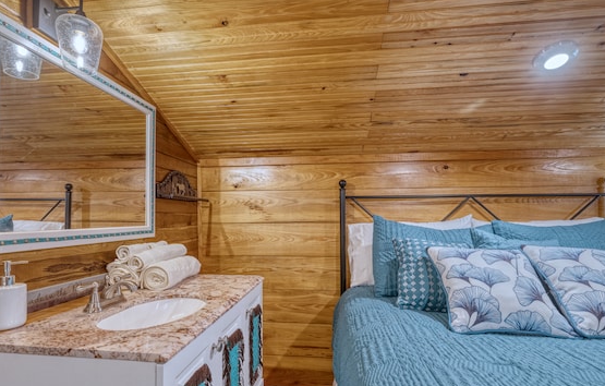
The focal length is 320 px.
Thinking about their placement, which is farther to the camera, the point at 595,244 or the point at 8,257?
the point at 595,244

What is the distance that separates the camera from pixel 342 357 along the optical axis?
1.24 meters

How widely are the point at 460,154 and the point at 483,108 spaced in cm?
37

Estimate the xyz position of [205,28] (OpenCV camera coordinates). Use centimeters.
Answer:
(-43, -73, 142)

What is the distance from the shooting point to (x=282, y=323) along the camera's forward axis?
218cm

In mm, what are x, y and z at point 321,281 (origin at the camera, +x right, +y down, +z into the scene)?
(126, 619, 2181)

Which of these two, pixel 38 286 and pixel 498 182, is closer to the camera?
pixel 38 286

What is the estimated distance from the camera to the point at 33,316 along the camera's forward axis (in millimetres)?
974

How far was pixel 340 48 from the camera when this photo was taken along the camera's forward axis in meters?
1.50

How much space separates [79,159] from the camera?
4.13 feet

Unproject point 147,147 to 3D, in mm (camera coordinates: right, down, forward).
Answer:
(-842, -244, 1701)

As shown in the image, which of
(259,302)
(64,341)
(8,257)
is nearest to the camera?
(64,341)

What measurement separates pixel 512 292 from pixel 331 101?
1255mm

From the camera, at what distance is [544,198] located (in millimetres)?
2116

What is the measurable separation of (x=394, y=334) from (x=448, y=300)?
0.30m

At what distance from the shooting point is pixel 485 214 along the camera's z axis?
214 centimetres

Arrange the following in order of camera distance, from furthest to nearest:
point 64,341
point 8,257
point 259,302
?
point 259,302 → point 8,257 → point 64,341

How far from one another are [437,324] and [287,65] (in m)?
1.35

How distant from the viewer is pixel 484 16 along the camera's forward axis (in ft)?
4.50

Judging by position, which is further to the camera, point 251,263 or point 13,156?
point 251,263

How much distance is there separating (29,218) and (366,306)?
54.1 inches

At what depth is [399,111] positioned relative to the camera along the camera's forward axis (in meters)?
1.89

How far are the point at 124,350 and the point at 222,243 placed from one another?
154cm
